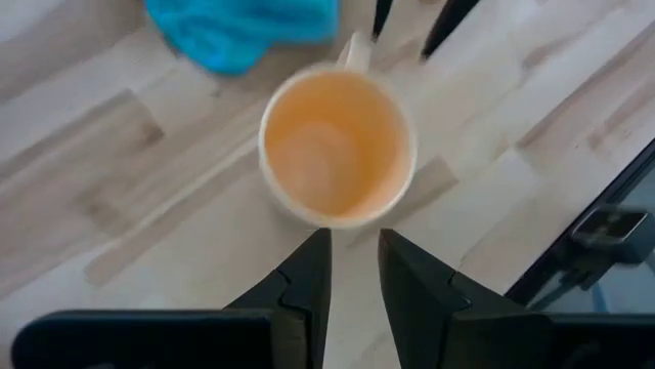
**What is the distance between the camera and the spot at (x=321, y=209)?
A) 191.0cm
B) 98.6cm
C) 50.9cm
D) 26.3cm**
D

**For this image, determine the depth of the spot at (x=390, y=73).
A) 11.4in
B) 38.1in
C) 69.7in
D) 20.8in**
A

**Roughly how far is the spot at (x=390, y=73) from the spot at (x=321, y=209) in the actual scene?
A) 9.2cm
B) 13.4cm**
B

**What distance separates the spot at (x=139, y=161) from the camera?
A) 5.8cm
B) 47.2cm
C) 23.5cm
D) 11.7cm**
C

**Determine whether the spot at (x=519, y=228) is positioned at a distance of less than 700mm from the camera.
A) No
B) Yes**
B

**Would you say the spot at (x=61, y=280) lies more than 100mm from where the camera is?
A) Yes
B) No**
A

